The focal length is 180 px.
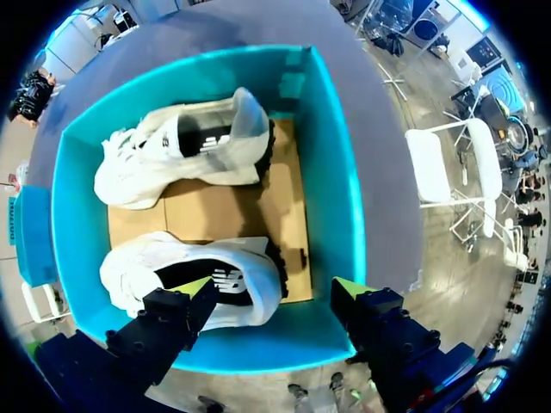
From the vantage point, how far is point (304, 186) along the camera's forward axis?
0.820ft

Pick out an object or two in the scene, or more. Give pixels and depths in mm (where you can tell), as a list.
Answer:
- shoebox [332, 173]: 146 mm
- shoes [180, 151]

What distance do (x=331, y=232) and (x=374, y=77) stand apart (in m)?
0.386

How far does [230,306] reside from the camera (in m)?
0.181

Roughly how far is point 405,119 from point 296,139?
5.187ft

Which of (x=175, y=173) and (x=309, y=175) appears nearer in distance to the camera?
(x=175, y=173)

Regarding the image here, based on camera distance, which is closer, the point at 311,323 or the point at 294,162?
the point at 311,323

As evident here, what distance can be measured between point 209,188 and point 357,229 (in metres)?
0.205

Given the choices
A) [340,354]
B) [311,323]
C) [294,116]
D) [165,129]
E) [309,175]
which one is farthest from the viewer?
[294,116]

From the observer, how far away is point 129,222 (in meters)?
0.238

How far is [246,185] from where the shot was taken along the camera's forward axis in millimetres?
252

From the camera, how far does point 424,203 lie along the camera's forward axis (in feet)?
2.253

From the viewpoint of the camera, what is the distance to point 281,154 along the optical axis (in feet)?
0.839

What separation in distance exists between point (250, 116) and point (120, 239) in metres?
0.302

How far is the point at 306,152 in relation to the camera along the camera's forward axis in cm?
21.8

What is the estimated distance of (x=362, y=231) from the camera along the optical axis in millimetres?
119

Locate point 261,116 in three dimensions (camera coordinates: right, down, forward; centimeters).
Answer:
(-1.1, -8.4, 14.7)

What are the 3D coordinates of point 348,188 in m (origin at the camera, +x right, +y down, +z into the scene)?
(0.053, -0.016, 0.121)
